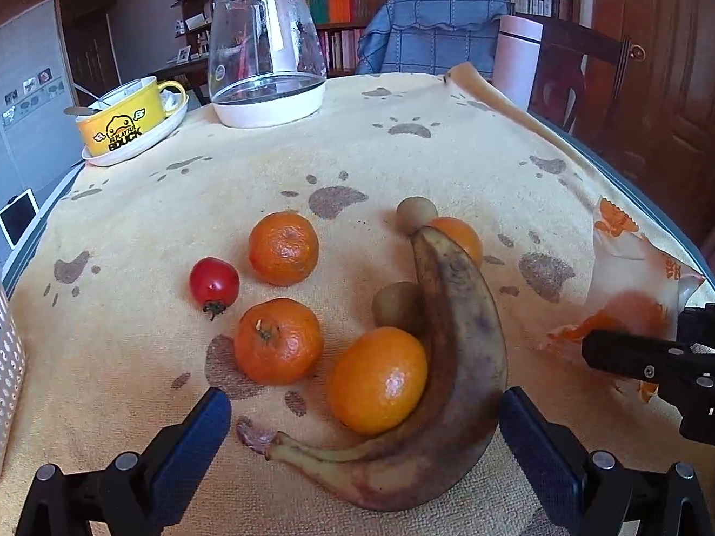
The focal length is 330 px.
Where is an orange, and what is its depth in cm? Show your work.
Position in the image: (379, 379)
Opposite edges: (334, 418), (422, 344)
Size in pixels = √((422 - 334)² + (418 - 344)²) = 115 px
Physical size ≈ 4.4 cm
Depth = focal length · physical size / size in pixels = 330 · 4.4 / 115 = 12.6 cm
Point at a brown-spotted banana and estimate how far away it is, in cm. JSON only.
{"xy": [457, 333], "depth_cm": 12.0}
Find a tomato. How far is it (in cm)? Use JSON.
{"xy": [214, 282], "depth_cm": 16.2}
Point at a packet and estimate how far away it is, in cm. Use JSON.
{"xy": [630, 290], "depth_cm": 11.2}
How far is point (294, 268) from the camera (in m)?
0.173
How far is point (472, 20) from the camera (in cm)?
74.3
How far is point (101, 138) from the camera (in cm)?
29.8
